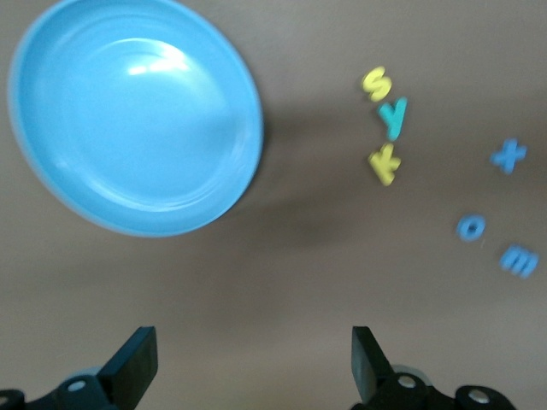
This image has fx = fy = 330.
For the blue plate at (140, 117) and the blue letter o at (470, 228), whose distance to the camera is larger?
the blue letter o
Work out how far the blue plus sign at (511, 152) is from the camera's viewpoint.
around 31.0 cm
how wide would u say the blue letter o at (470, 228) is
around 2.9 cm
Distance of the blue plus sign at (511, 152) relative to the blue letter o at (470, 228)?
around 8.4 cm
